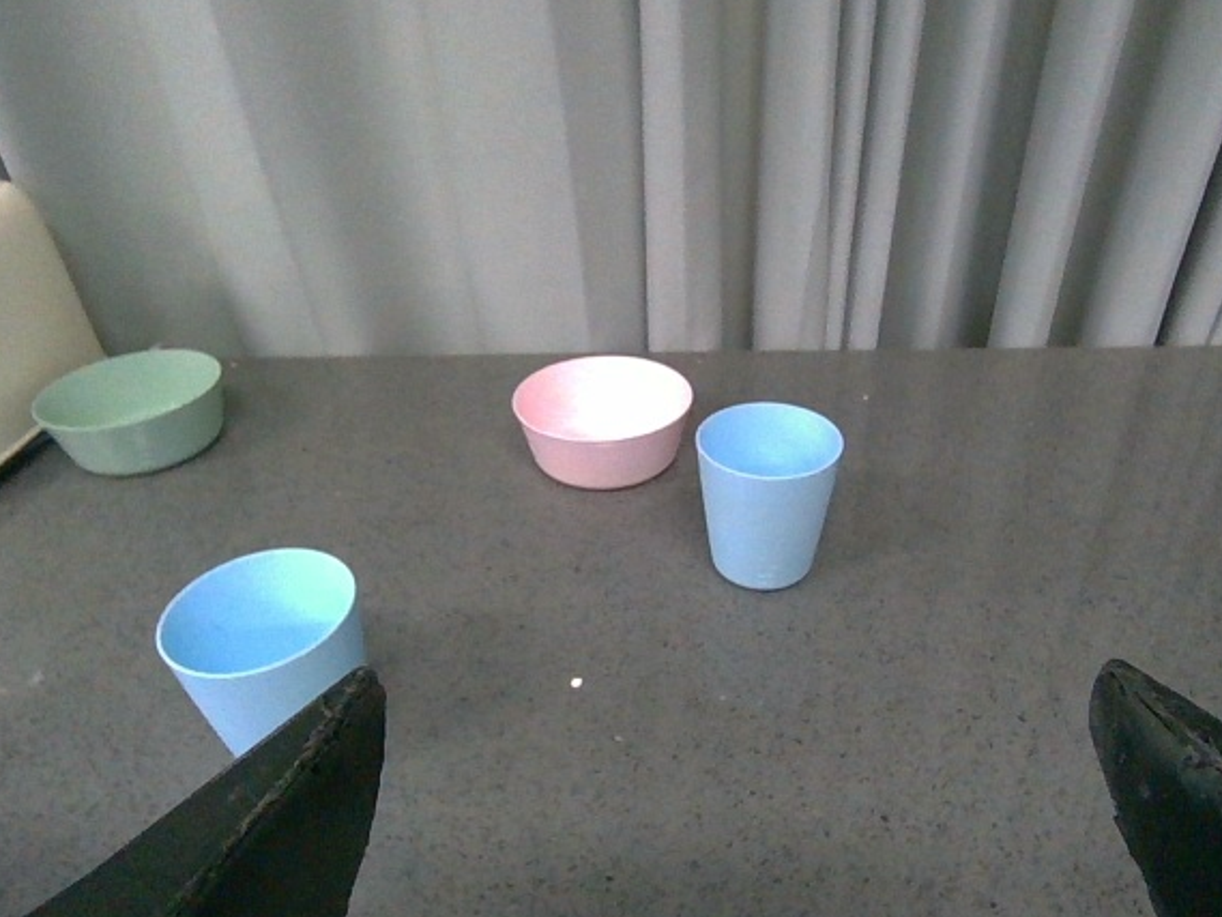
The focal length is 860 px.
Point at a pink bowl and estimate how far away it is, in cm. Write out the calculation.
Position in the image: (604, 419)
Edges: (520, 423), (684, 423)
Size in the image = 684 - 520 = 164 px
True size: about 11.3 cm
Distance = focal length * true size / size in the image = 860 * 11.3 / 164 = 59.3 cm
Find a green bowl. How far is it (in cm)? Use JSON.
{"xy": [117, 400], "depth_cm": 64.1}
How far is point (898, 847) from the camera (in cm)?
33.9
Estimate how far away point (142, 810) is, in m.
0.36
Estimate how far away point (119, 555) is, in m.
0.51
